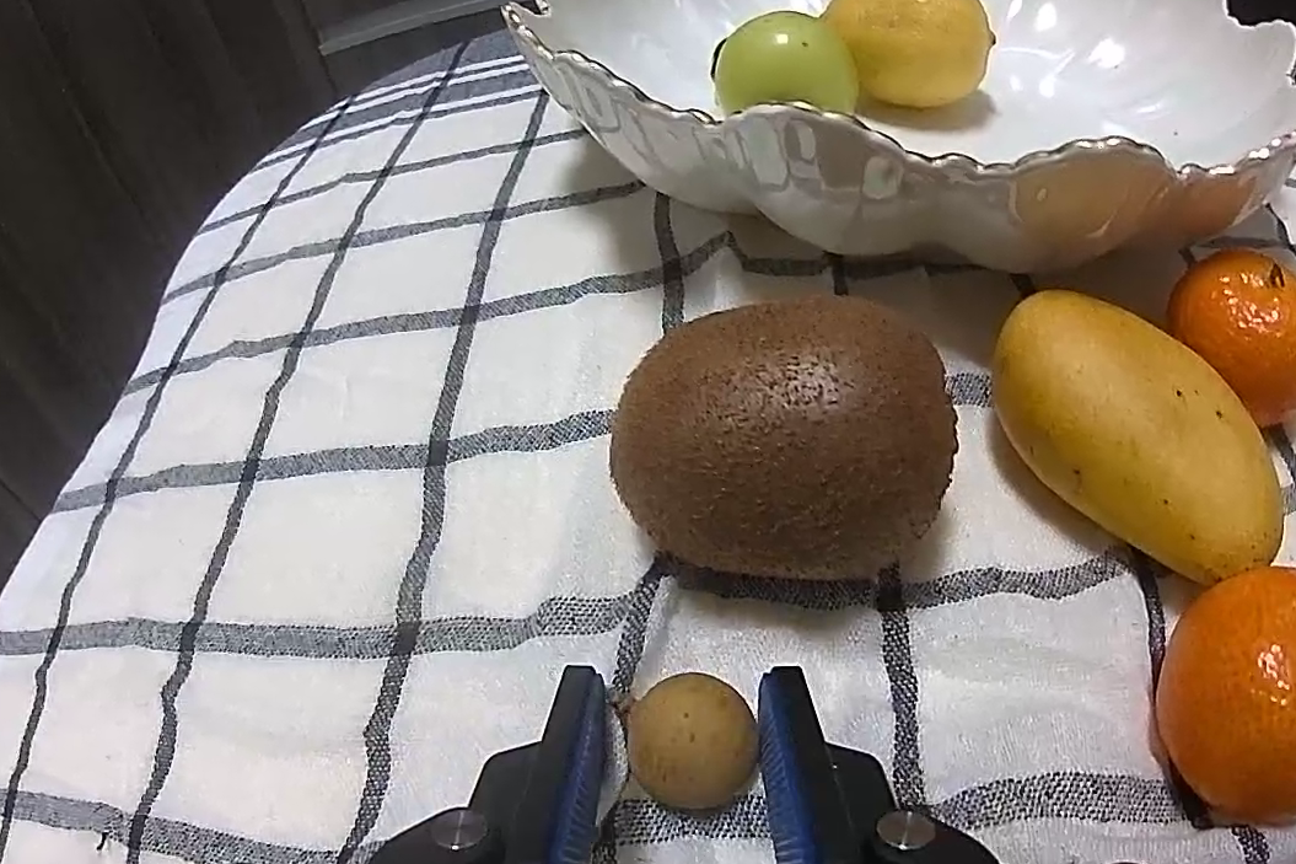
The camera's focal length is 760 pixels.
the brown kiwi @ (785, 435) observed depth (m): 0.12
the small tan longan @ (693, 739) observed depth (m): 0.12
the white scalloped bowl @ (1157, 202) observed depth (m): 0.13
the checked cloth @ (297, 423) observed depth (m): 0.20
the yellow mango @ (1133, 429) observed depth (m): 0.13
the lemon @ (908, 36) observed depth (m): 0.21
